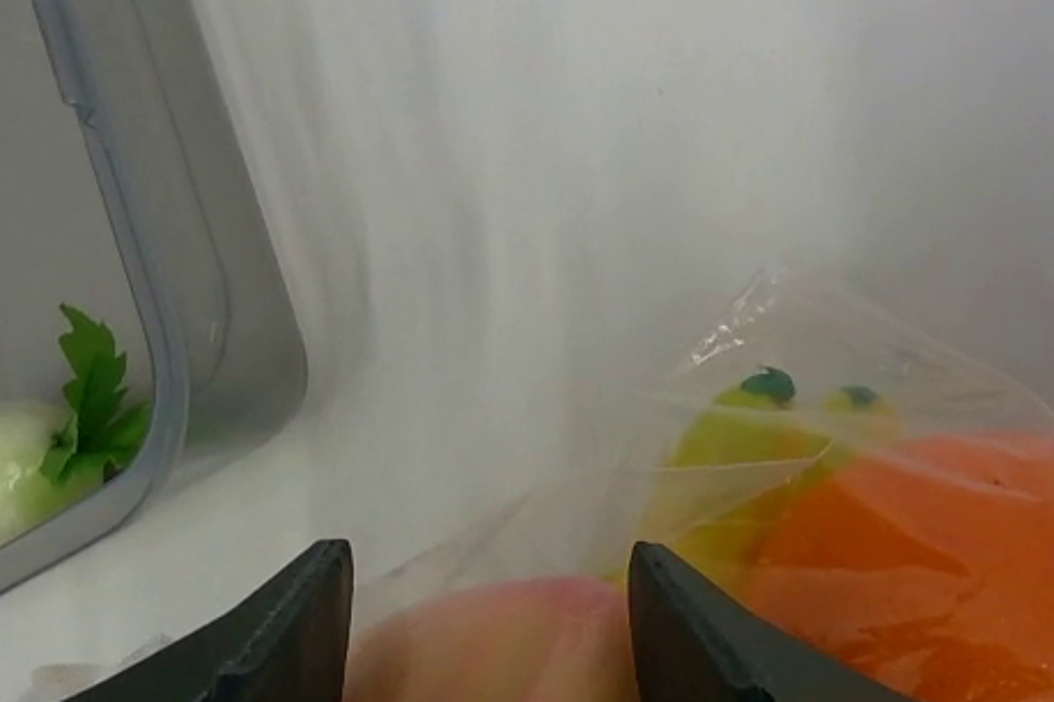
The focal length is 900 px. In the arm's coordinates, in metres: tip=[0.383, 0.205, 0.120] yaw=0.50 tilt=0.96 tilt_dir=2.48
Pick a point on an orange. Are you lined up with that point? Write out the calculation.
Orange: at (990, 572)
Where the gripper would land if lowered vertically: (692, 507)
Gap right in the picture ~ 0.073 m
Gap up in the picture ~ -0.004 m
Picture right, in the arm's axes = (cos(yaw), sin(yaw)) = (cos(0.50), sin(0.50)) = (0.878, 0.479)
Picture up, in the arm's axes = (-sin(yaw), cos(yaw)) = (-0.479, 0.878)
Move = gap right * picture right + gap up * picture up = 0.073 * (0.878, 0.479) + (-0.004) * (-0.479, 0.878) = (0.066, 0.031) m
New position = tip + move = (0.383, 0.205) + (0.066, 0.031) = (0.449, 0.236) m
Distance to move = sqrt(0.066**2 + 0.031**2) = 0.073 m
Lined up (within 0.02 m)? 0.073 >= 0.02, so no
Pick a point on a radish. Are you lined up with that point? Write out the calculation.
Radish: at (21, 457)
Where the gripper would land if lowered vertically: (692, 507)
Gap right in the picture ~ -0.215 m
Gap up in the picture ~ 0.014 m
Picture right, in the arm's axes = (cos(yaw), sin(yaw)) = (cos(0.50), sin(0.50)) = (0.878, 0.479)
Picture up, in the arm's axes = (-sin(yaw), cos(yaw)) = (-0.479, 0.878)
Move = gap right * picture right + gap up * picture up = -0.215 * (0.878, 0.479) + 0.014 * (-0.479, 0.878) = (-0.195, -0.091) m
New position = tip + move = (0.383, 0.205) + (-0.195, -0.091) = (0.188, 0.114) m
Distance to move = sqrt((-0.195)**2 + (-0.091)**2) = 0.215 m
Lined up (within 0.02 m)? 0.215 >= 0.02, so no
